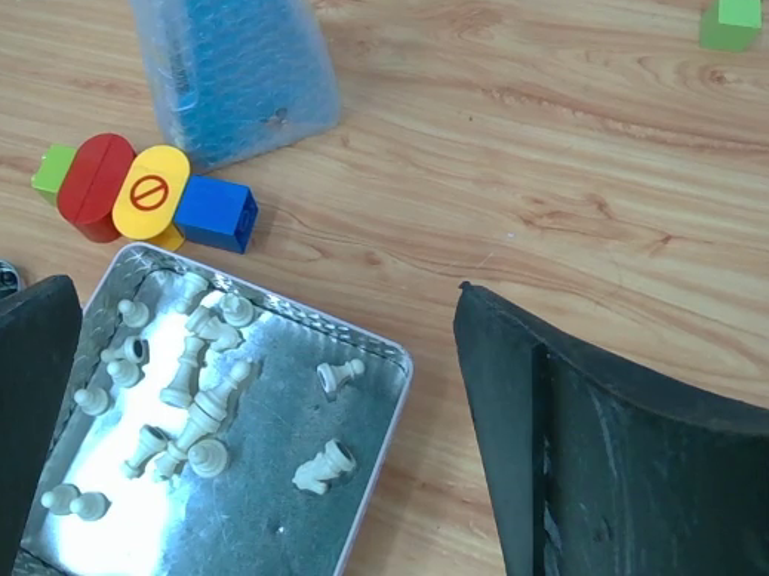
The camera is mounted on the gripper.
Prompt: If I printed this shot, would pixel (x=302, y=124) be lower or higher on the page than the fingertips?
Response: higher

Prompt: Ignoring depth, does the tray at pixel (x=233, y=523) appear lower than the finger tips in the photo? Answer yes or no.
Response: yes

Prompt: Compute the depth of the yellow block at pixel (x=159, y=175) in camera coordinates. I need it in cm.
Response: about 38.7 cm

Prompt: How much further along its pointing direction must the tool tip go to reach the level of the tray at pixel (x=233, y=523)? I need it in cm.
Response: about 0.7 cm

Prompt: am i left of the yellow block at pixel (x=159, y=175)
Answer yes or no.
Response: no

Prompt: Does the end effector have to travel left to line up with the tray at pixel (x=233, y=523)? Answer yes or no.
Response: yes

